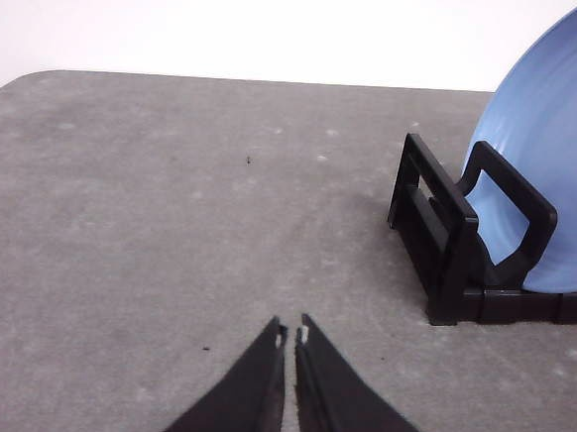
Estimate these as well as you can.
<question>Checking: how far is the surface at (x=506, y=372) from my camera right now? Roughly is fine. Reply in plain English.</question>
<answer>Roughly 25 cm.</answer>
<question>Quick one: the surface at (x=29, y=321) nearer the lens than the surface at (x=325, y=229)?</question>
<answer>Yes.</answer>
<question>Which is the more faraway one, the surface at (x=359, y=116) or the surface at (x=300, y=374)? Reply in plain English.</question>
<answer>The more distant is the surface at (x=359, y=116).</answer>
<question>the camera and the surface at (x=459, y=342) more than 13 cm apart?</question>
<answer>Yes.</answer>
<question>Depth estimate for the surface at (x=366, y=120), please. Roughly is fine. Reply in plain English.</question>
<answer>Roughly 57 cm from the viewpoint.</answer>
